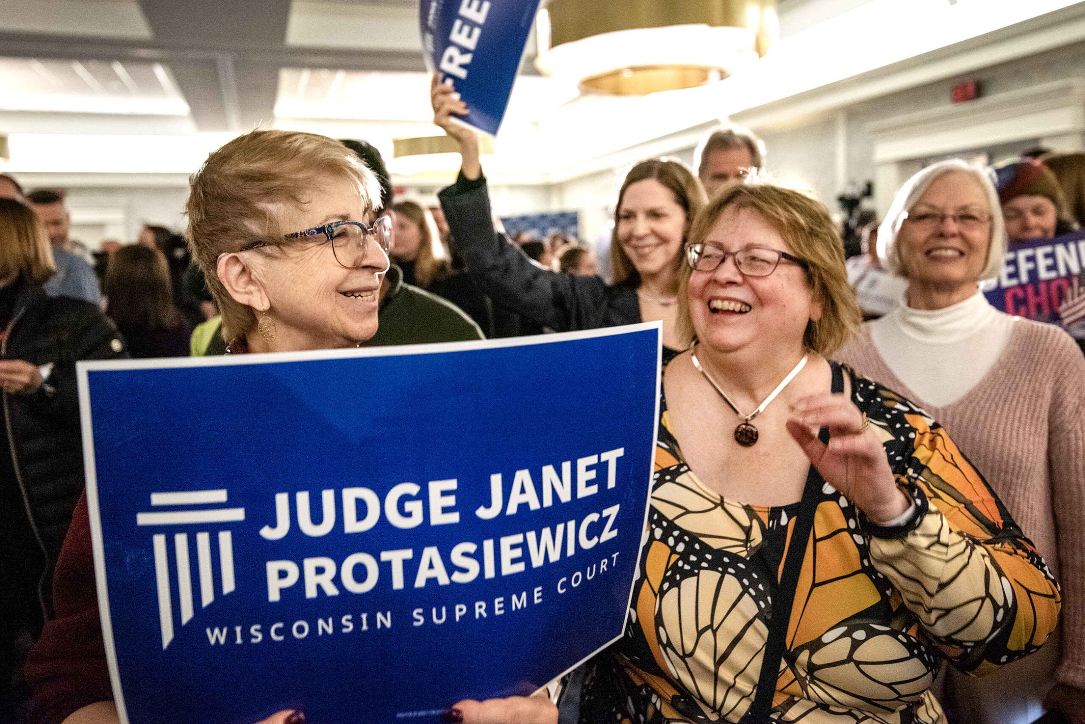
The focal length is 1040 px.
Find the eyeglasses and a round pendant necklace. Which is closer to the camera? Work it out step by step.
Eyeglasses: pixel (346, 239), depth: about 105.8 cm
Round pendant necklace: pixel (744, 427), depth: about 126.4 cm
Depths: 105.8 < 126.4
Closer to the camera: eyeglasses
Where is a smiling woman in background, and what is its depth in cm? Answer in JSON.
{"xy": [563, 294], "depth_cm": 197.6}
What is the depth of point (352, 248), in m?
1.061
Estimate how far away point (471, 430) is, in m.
0.859
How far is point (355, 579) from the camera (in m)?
0.849
